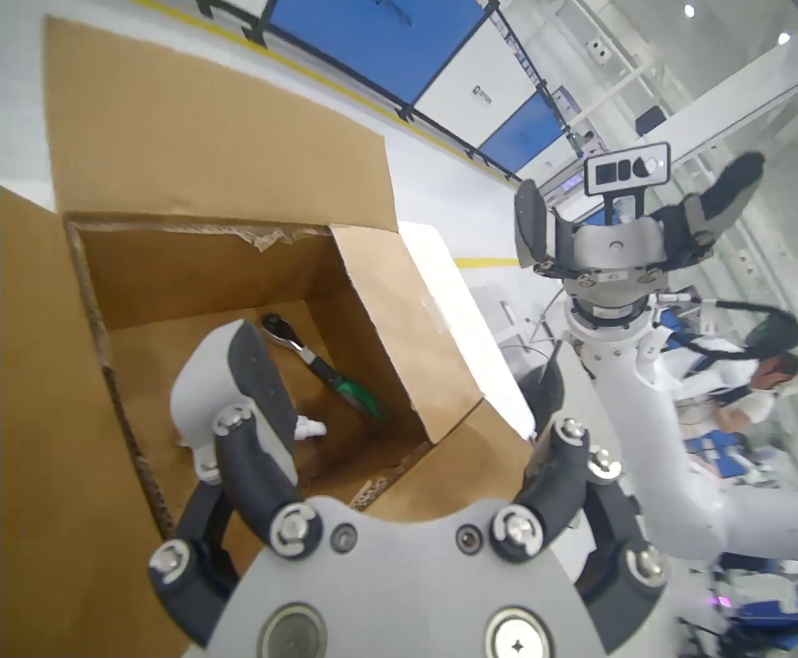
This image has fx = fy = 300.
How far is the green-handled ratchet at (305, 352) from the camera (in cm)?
37.9
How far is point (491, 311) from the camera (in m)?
2.411
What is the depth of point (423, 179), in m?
2.581
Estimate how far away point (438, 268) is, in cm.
74.9
